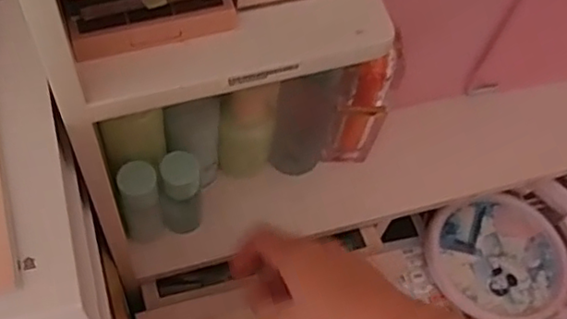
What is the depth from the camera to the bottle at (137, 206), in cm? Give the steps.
Edges: (134, 160), (144, 241)
Actual span across the line of sight ≈ 5.8 cm
Apparent span = √((144 - 134)² + (241 - 160)²) = 82 px
Focal length ≈ 610 px
Distance = focal length × actual span / apparent span = 610 × 5.8 / 82 = 43.1 cm
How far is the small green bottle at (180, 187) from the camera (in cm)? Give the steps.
Edges: (178, 150), (182, 233)
Actual span across the line of sight ≈ 6.1 cm
Apparent span = √((182 - 178)² + (233 - 150)²) = 83 px
Distance = focal length × actual span / apparent span = 610 × 6.1 / 83 = 44.8 cm
